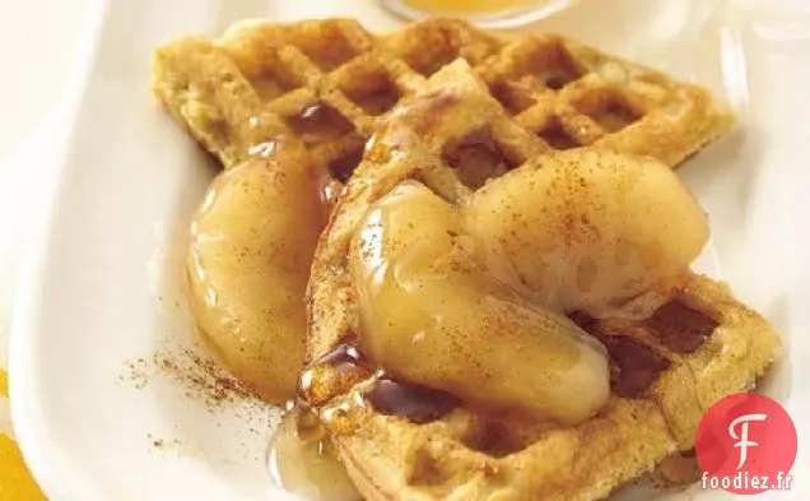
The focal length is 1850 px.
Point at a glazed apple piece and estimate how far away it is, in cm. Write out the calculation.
Location: (465, 318)
Edge pixels: (358, 233), (592, 414)
Span in the image = sqrt((592 - 358)**2 + (414 - 233)**2) = 296 px
Actual span ~ 5.4 cm
Distance from the camera = focal length * actual span / span in the image = 1850 * 5.4 / 296 = 33.8 cm
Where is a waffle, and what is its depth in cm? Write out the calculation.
Location: (397, 64)
Edge pixels: (153, 79), (729, 110)
Span in the image = sqrt((729 - 153)**2 + (110 - 79)**2) = 577 px
Actual span ~ 13.4 cm
Distance from the camera = focal length * actual span / span in the image = 1850 * 13.4 / 577 = 43.0 cm
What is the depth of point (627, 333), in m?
0.358
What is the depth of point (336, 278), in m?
0.362
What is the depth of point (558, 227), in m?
0.356
